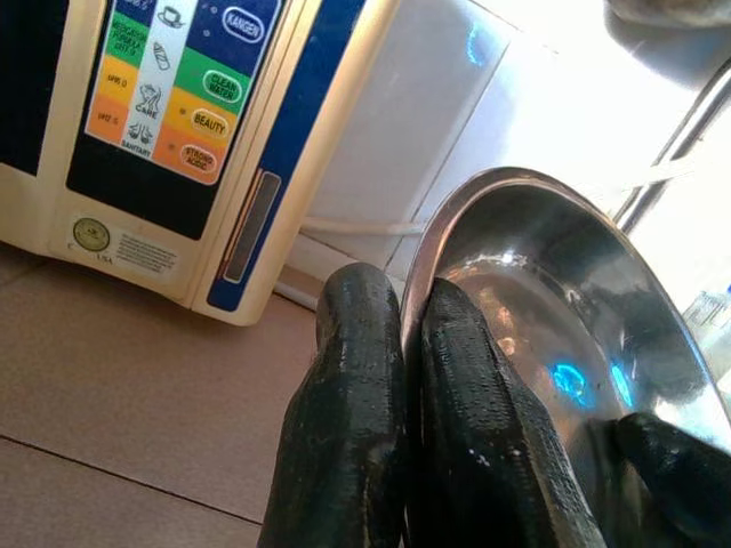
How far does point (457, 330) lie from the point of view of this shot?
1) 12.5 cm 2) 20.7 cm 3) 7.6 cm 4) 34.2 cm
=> 3)
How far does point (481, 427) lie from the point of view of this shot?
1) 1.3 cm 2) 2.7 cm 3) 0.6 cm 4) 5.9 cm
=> 4)
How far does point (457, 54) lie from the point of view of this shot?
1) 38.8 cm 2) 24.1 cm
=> 1)
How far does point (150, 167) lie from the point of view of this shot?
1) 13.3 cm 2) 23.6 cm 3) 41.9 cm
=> 2)
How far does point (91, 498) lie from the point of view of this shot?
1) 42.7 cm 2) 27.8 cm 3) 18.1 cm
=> 3)
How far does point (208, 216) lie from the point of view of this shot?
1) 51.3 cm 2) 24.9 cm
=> 2)
